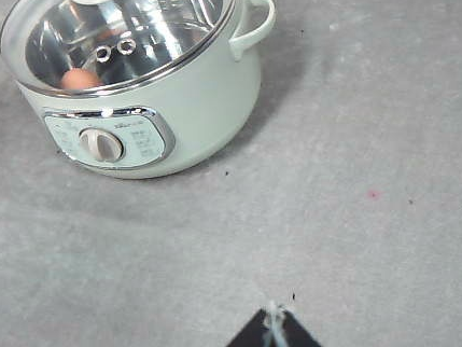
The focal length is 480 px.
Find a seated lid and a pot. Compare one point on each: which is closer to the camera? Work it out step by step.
Seated lid: at (124, 24), depth ≈ 53.9 cm
Pot: at (145, 110), depth ≈ 43.1 cm
Depths: 43.1 < 53.9
Answer: pot
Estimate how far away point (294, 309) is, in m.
0.43
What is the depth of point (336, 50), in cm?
59.8
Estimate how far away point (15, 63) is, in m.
0.47
